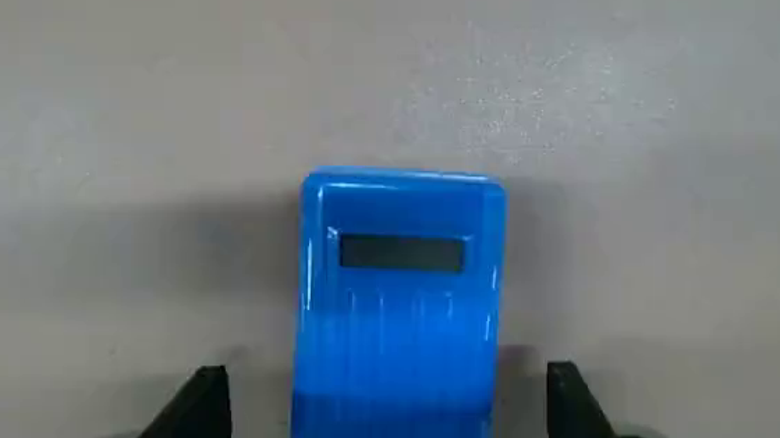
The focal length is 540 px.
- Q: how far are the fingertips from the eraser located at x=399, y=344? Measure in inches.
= 1.1
